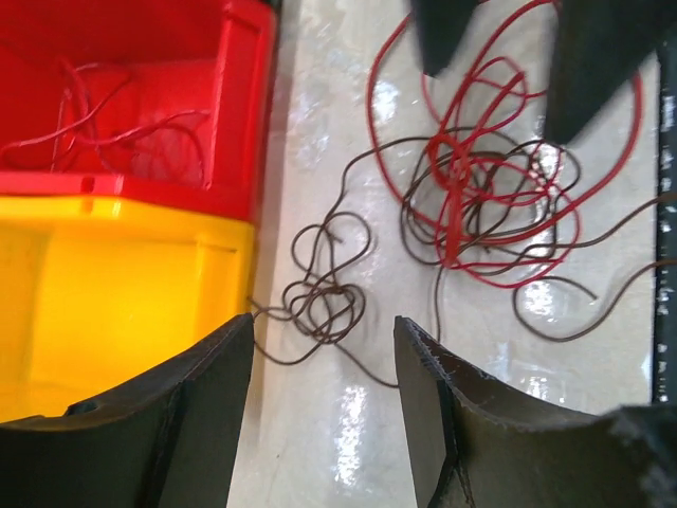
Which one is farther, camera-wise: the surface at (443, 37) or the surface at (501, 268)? the surface at (501, 268)
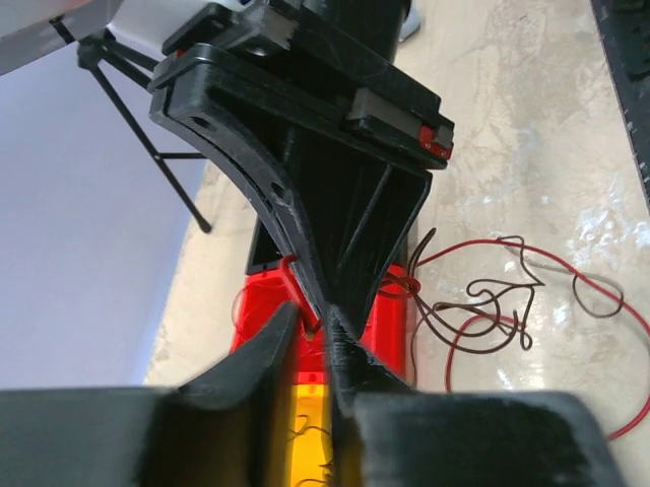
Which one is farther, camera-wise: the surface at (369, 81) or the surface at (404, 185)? the surface at (404, 185)
